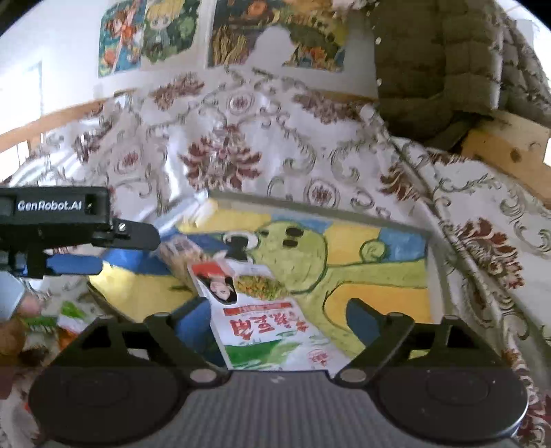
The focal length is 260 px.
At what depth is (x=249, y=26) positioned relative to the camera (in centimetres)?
71.9

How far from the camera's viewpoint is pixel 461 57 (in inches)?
13.54

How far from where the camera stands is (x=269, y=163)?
468 mm

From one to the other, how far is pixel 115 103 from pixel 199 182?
0.508 m

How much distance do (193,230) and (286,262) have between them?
0.146 metres

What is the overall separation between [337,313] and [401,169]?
1.159ft

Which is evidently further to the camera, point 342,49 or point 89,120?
point 342,49

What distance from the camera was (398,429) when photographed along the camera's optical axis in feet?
0.116

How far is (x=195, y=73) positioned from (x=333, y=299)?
697mm

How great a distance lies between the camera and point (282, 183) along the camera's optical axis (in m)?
0.452

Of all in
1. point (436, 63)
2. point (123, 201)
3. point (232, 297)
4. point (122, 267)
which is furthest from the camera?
point (436, 63)

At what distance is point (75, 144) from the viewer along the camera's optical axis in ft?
1.437

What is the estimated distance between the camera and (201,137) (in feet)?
1.539

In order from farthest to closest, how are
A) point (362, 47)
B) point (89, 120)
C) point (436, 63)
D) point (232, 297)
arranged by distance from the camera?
1. point (362, 47)
2. point (89, 120)
3. point (436, 63)
4. point (232, 297)

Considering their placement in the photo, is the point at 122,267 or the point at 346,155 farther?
the point at 346,155

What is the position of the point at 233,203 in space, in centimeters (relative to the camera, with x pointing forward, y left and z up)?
(39.4, 7.1, 5.6)

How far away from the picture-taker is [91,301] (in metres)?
0.203

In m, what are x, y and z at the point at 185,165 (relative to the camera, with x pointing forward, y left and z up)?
(0.441, 0.173, 0.137)

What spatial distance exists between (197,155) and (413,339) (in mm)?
473

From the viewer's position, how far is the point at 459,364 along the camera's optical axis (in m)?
0.050

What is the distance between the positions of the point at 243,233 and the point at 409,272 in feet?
0.729

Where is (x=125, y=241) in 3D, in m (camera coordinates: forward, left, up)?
(0.131, 0.090, -0.001)

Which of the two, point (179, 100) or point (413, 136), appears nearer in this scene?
point (179, 100)
